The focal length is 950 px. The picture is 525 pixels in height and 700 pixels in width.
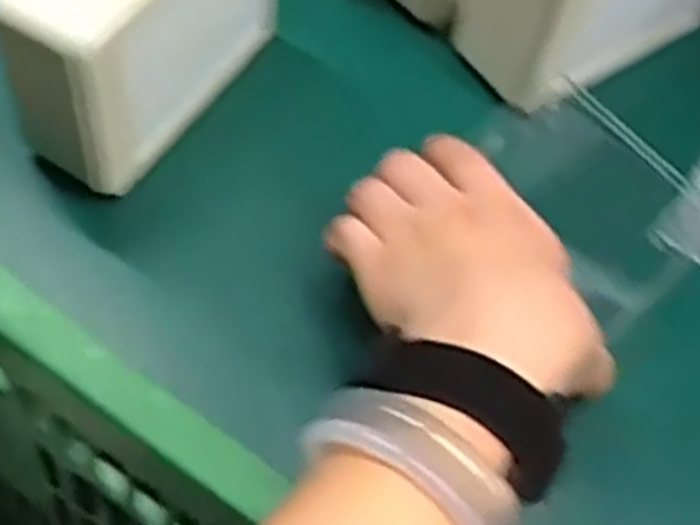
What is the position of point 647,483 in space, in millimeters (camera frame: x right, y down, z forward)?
(135, 99, 462)

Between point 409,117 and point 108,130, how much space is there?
0.17 metres

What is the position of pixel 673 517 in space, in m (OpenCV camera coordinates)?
(0.144, 0.112, 0.457)

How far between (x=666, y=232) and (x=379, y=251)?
0.17 meters

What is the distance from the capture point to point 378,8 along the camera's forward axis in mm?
517

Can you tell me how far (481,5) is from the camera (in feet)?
1.52

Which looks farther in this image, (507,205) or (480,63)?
(480,63)

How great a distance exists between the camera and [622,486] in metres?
0.46

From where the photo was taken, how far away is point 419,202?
38.3cm

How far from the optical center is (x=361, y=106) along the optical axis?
0.50 meters

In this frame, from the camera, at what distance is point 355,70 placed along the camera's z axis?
49.8cm

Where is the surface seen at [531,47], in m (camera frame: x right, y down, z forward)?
(0.086, -0.103, 0.451)

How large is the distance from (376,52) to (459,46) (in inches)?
1.70

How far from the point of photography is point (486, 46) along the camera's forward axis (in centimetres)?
47.9

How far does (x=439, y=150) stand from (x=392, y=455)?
18.2 centimetres

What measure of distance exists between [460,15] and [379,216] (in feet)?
0.50

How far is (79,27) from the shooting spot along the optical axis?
351mm

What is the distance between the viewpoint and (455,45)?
1.639 ft
